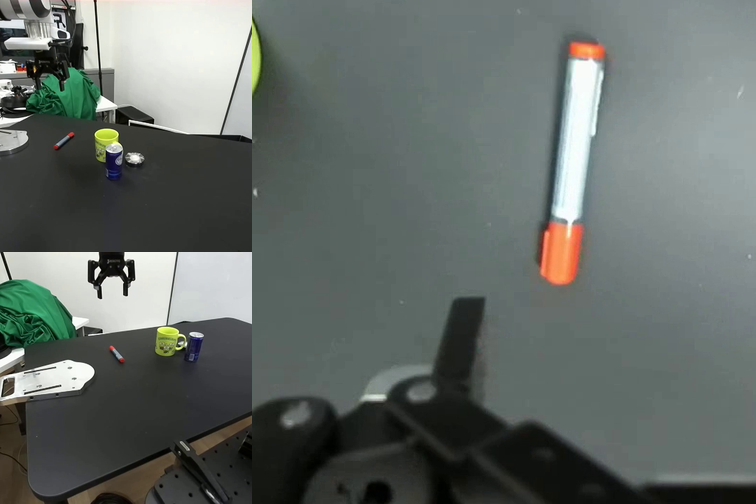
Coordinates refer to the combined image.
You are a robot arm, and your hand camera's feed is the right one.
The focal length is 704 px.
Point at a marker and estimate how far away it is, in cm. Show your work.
Location: (576, 143)
Opposite edges: (555, 284), (588, 42)
Span in pixels = √((588 − 555)² + (284 − 42)²) = 244 px
Actual span ≈ 13.1 cm
Depth = focal length × actual span ÷ span in pixels = 704 × 13.1 ÷ 244 = 37.8 cm
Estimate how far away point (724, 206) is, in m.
0.386
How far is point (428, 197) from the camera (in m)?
0.389
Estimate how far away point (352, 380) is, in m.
0.431
